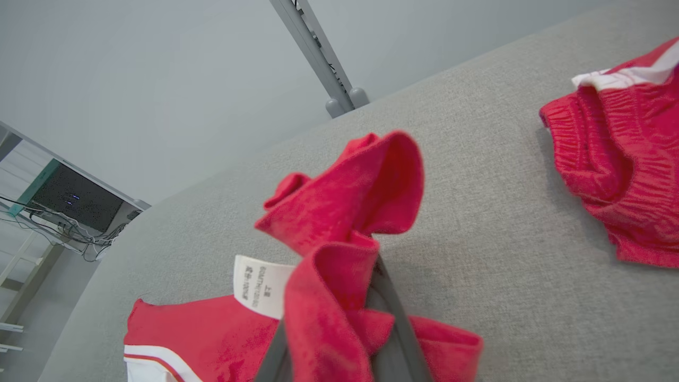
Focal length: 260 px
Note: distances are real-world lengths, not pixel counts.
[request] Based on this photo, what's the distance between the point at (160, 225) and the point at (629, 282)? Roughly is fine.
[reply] 60 centimeters.
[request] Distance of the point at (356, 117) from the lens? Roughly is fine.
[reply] 35 centimeters.
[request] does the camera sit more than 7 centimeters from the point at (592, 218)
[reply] Yes.
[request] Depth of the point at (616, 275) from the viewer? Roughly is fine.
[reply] 13 centimeters.
